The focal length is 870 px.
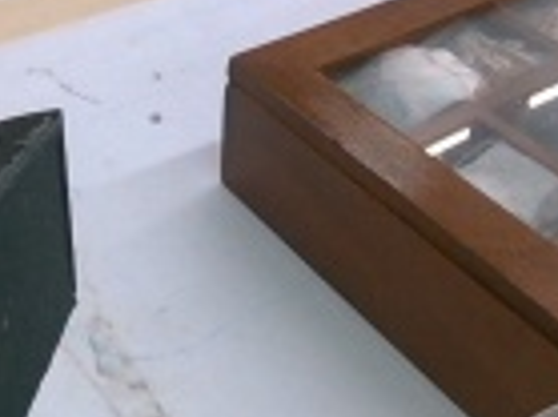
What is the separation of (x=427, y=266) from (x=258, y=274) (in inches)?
2.92

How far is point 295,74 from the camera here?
0.32 meters

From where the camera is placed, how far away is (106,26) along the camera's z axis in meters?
0.44

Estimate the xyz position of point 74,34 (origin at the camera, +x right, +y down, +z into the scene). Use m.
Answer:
(-0.103, -0.088, 0.433)

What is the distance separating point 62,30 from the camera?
436mm

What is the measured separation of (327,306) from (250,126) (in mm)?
72

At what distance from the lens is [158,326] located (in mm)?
299

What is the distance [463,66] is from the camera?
34.0 cm

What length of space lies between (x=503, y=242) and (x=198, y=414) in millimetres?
107

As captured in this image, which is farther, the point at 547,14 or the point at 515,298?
the point at 547,14

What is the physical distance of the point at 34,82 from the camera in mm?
400

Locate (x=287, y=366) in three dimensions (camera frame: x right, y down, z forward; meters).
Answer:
(0.003, 0.052, 0.292)

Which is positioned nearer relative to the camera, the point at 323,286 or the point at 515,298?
the point at 515,298

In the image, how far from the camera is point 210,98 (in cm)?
40.1

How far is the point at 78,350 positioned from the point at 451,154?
142mm

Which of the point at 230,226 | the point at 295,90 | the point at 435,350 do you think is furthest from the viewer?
the point at 230,226

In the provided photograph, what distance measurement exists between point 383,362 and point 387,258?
37 millimetres

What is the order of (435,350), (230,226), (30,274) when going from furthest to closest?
(230,226) → (435,350) → (30,274)

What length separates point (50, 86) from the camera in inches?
15.65

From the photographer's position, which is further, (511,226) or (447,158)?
(447,158)

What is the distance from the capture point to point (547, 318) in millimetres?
240

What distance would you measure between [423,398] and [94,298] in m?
0.12

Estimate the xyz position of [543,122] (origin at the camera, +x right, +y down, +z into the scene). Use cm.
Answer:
(9.7, -3.2, 32.0)
